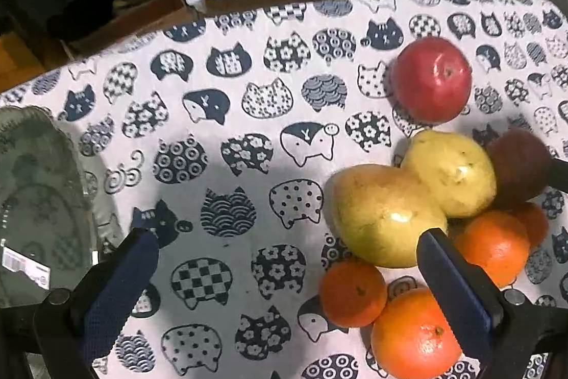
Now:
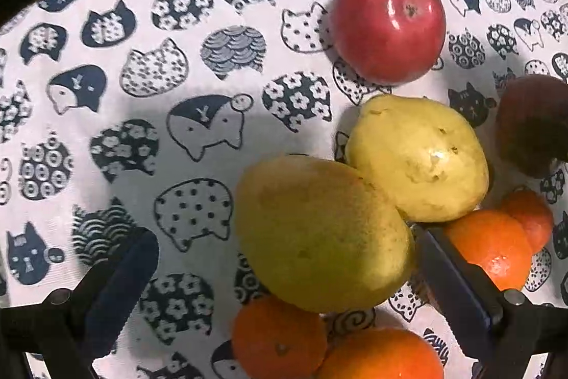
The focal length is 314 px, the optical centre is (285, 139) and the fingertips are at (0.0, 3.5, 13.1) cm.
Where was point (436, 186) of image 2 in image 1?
[459, 188]
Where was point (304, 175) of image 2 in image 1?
[378, 175]
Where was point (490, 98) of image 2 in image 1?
[503, 136]
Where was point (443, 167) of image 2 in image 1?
[464, 176]
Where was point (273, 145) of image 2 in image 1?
[353, 160]
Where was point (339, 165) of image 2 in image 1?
[399, 171]
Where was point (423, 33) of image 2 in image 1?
[456, 88]
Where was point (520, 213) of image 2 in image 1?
[522, 216]
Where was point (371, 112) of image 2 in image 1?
[418, 141]
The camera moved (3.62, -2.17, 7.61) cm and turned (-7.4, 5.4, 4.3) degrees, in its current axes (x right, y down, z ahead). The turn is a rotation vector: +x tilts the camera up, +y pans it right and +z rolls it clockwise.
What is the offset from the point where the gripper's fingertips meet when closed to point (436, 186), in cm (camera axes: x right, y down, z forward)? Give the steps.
In image 1: (459, 188)
Lens distortion: large, but it has little effect on this depth
With the camera's turn undone = (459, 188) rotated by (7.4, -5.4, -4.3) degrees = (422, 134)
Shift in y = 134 − 186 = -52 px
Pixels from centre = 134 − 139 = -5 px
Depth = (focal length × move down − pixels from centre × move ahead) ÷ shift = (314 × (-2.17) − (-5) × 7.61) ÷ (-52) = (-681.38 − (-38.05)) ÷ (-52) = -643.33 ÷ (-52) = 12.4 cm
Right of the camera ≈ 6.5 cm
Down from the camera ≈ 2.1 cm
Offset = (right, down, depth) − fingertips = (6.5, 2.1, 12.4) − (0.0, 3.5, 13.1) = (6.5, -1.4, -0.7) cm
Would closing now pinch that exact spot? no
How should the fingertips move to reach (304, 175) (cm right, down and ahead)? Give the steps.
In image 1: (378, 175)
Lens distortion: small
With the camera's turn undone = (378, 175) rotated by (7.4, -5.4, -4.3) degrees = (347, 128)
Shift in y = 128 − 175 = -47 px
Pixels from centre = 128 − 139 = -11 px
Depth = (focal length × move down − pixels from centre × move ahead) ÷ shift = (314 × (-2.17) − (-11) × 7.61) ÷ (-47) = (-681.38 − (-83.71)) ÷ (-47) = -597.67 ÷ (-47) = 12.7 cm
Right of the camera = (x − centre x) × depth ÷ focal length = (304 − 285) × 12.7 ÷ 314 = 0.8 cm
Down from the camera = (y − centre y) × depth ÷ focal length = (175 − 139) × 12.7 ÷ 314 = 1.5 cm
Offset = (right, down, depth) − fingertips = (0.8, 1.5, 12.7) − (0.0, 3.5, 13.1) = (0.8, -2.0, -0.4) cm
Would closing now pinch that exact spot? no
